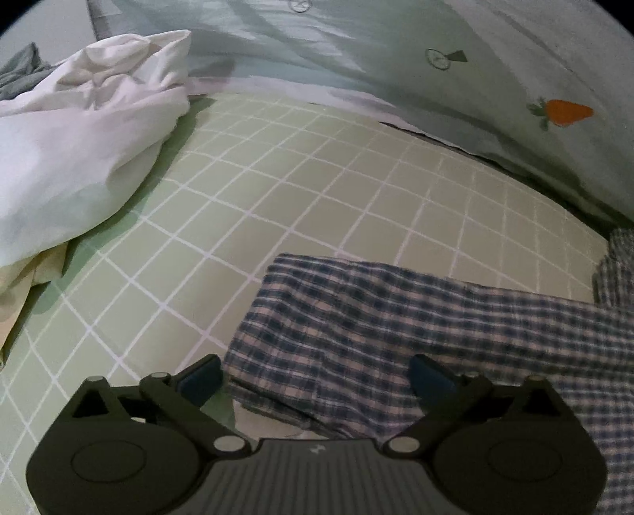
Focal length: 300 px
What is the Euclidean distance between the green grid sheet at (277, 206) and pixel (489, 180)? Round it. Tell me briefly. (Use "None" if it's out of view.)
Around 18 cm.

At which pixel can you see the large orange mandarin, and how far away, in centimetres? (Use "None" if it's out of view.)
None

